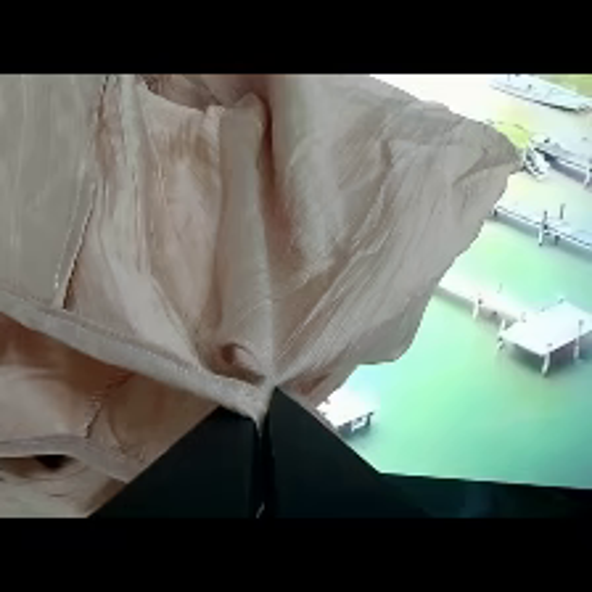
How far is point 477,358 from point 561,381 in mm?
58

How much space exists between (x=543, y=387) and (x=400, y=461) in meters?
0.11

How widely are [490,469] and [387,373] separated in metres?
0.09

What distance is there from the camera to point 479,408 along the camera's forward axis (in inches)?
15.89

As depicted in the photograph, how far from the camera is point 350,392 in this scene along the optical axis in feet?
1.32

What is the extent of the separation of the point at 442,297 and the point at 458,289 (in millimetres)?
12

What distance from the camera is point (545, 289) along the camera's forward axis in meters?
0.41

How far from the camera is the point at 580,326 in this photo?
405mm

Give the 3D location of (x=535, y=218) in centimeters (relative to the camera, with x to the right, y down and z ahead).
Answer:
(18.7, -7.4, 40.7)

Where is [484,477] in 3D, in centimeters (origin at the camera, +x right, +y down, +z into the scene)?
(15.0, 9.8, 40.0)

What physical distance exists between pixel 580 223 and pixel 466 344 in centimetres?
11.1

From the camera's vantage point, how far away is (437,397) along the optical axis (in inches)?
15.91

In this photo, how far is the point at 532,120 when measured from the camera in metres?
0.41

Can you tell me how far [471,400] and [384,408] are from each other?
0.192 ft

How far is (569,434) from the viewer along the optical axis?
1.318 feet

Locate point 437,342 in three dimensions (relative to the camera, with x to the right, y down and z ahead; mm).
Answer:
(121, 9, 406)

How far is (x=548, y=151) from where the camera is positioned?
0.41 meters

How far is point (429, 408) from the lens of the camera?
15.89 inches
